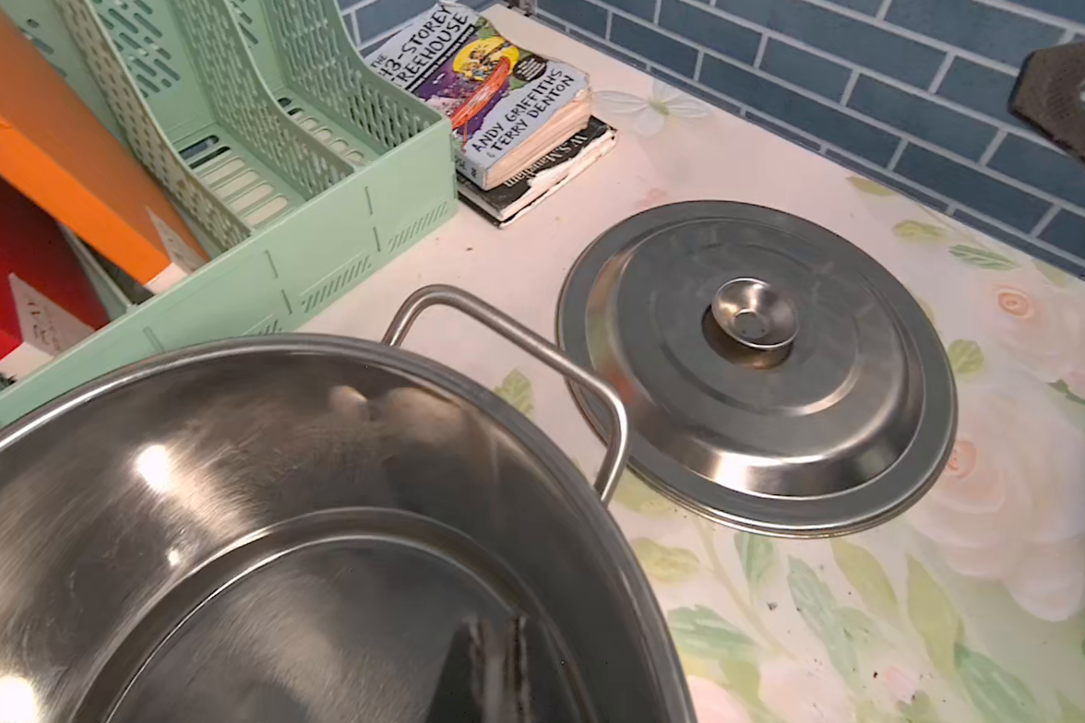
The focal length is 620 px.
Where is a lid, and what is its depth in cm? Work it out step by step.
Position in the image: (840, 376)
Endpoints: (672, 204), (856, 531)
Apparent size = √((856 - 672)² + (531 - 204)²) = 375 px
Physical size ≈ 25.2 cm
Depth = focal length · physical size / apparent size = 620 · 25.2 / 375 = 41.7 cm
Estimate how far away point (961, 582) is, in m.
0.344
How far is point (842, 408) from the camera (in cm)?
39.3
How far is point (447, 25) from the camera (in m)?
0.598
